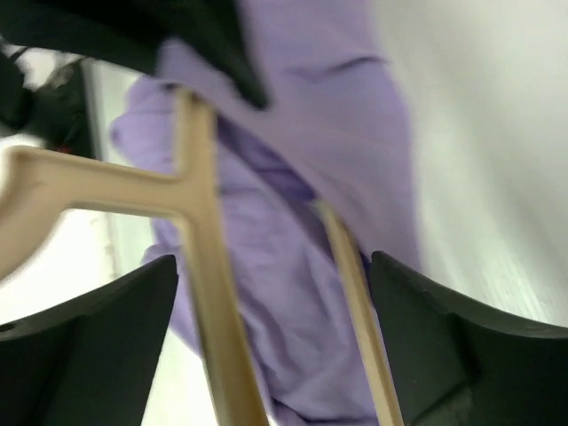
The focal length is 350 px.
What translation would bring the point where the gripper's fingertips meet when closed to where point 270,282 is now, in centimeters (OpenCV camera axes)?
(-0.7, 3.4, 13.1)

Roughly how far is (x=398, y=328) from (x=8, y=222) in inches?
4.52

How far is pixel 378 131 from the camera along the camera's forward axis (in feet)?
0.924

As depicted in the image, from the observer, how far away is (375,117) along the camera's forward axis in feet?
0.932

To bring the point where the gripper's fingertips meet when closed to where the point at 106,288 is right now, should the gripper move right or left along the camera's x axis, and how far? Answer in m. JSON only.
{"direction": "left", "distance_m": 0.048}

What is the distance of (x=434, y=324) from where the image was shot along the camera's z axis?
0.277 ft

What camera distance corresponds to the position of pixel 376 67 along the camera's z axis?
29.3cm

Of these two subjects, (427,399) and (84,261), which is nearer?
(427,399)

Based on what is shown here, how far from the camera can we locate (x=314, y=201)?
29.0 cm

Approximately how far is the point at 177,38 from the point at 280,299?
0.196 metres

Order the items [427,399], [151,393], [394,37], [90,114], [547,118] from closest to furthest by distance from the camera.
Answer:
[427,399] < [547,118] < [394,37] < [151,393] < [90,114]

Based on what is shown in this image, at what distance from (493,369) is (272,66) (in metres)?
0.265

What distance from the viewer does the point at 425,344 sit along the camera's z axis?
90mm

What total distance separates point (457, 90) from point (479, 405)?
10.24 inches

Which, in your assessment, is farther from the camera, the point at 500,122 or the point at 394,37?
the point at 394,37

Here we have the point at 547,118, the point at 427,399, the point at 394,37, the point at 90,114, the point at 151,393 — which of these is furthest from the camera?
the point at 90,114

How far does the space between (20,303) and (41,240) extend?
469 mm

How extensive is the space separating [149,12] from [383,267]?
0.442ft

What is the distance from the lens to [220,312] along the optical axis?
118mm

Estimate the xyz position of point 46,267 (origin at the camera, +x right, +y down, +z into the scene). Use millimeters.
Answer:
(-305, 66, 443)

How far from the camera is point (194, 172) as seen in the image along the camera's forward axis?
13.6 cm

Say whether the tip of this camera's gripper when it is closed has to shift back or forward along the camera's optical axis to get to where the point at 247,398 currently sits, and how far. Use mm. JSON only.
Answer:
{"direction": "back", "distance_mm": 35}

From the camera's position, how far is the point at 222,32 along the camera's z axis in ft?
0.538

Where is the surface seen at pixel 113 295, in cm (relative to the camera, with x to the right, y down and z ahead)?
(-4.8, 2.2, 9.7)

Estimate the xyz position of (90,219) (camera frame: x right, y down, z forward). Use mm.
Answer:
(-237, 5, 423)

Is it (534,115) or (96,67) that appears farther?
(96,67)

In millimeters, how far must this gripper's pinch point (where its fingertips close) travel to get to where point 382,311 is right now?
48
